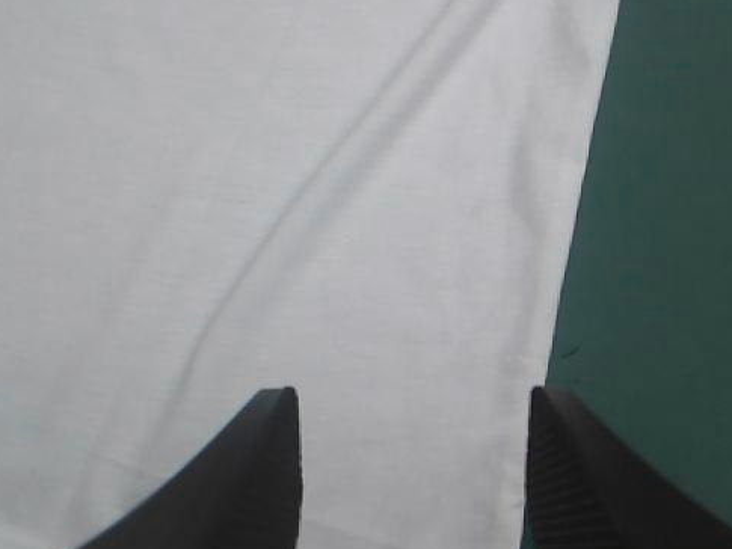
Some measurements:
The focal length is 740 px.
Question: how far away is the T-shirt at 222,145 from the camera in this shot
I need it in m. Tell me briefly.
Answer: The distance between the lens and the T-shirt at 222,145 is 0.317 metres.

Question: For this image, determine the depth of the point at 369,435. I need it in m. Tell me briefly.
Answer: The point at 369,435 appears at a camera distance of 0.274 metres.

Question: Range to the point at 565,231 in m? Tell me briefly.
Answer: The depth of the point at 565,231 is 0.285 metres.

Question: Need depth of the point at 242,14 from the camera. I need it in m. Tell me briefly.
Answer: In this image, the depth of the point at 242,14 is roughly 0.334 metres.

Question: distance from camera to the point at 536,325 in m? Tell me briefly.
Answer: From the viewpoint of this photo, the point at 536,325 is 0.276 metres away.

